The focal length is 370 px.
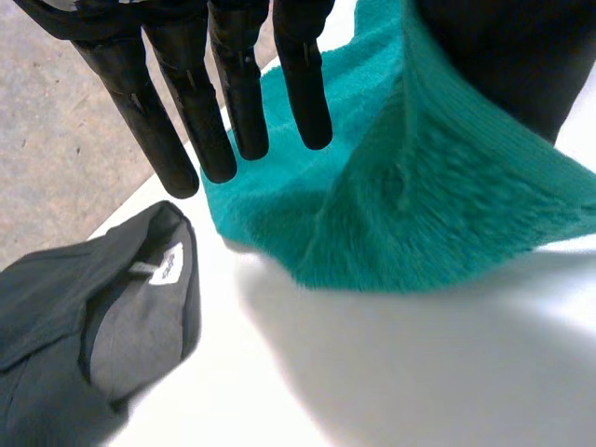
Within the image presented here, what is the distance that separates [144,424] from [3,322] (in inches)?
4.28

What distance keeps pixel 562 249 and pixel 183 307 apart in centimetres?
16.7

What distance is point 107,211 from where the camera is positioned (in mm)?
582

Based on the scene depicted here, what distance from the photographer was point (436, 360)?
0.380 feet

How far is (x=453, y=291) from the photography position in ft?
0.429

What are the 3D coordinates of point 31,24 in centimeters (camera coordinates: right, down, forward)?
(-36.1, -27.3, 48.9)

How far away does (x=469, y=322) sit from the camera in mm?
121

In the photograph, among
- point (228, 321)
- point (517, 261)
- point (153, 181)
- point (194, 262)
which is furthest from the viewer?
point (153, 181)

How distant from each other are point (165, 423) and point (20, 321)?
0.106 m

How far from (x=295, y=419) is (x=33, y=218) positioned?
22.38 inches

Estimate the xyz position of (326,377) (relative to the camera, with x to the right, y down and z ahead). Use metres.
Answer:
(0.010, 0.055, 0.133)

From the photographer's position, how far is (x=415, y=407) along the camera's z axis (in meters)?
0.110

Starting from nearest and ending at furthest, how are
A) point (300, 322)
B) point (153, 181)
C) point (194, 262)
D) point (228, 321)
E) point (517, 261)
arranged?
point (517, 261)
point (300, 322)
point (228, 321)
point (194, 262)
point (153, 181)

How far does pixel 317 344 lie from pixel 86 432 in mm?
114

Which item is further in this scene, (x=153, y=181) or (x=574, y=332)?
(x=153, y=181)

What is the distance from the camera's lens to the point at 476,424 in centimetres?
9.9

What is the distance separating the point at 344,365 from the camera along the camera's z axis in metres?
0.132

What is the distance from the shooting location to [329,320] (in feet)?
0.488

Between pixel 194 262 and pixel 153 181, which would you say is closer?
pixel 194 262

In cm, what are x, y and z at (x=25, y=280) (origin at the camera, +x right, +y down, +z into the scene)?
(-18.9, 3.7, 25.0)

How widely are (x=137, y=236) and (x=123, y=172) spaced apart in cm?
39.6

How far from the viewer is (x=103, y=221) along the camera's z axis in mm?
582

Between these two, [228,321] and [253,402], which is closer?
[253,402]
